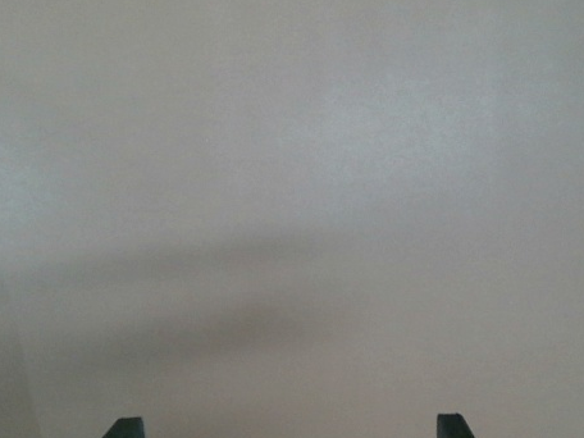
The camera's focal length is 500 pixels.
Can you tell how far the surface at (x=442, y=291) is from the camera?
Answer: 0.578 metres.
Tell me the distance between the surface at (x=322, y=201) and the surface at (x=442, y=291).
Answer: 0.179 metres.
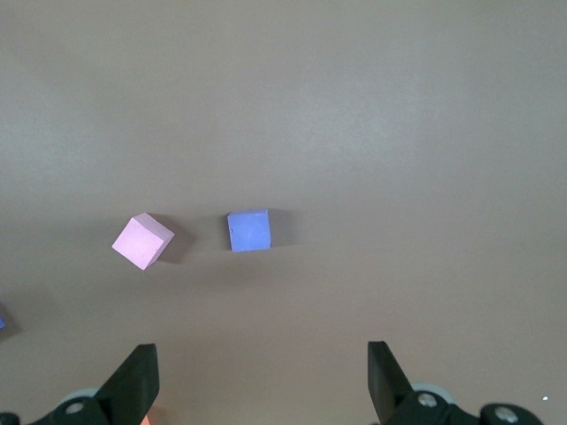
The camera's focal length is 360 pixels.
Can you tell how far the surface at (x=203, y=407) is from the camera?
Answer: 0.667 metres.
Tell me the distance between the surface at (x=99, y=334) and the surface at (x=420, y=87).
Answer: 0.707 metres.
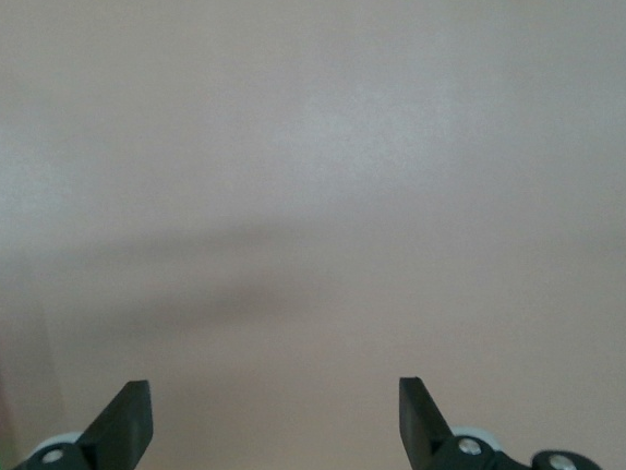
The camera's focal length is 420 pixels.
Can you tell how far the surface at (x=237, y=76) is from the camera?
Answer: 0.548 metres.
Tell me the distance between the surface at (x=139, y=95) and the surface at (x=209, y=313).
Answer: 0.309 metres.
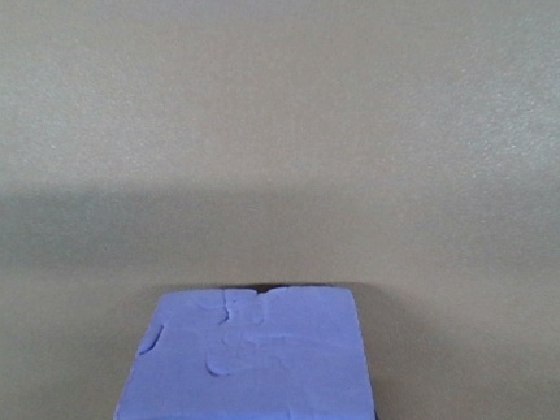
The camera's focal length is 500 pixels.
Can you tell how far the surface at (x=296, y=408) is from the camera?
Answer: 0.106 metres.
Tell me the distance between the surface at (x=558, y=44) and the surface at (x=344, y=371).
Answer: 0.122 metres.
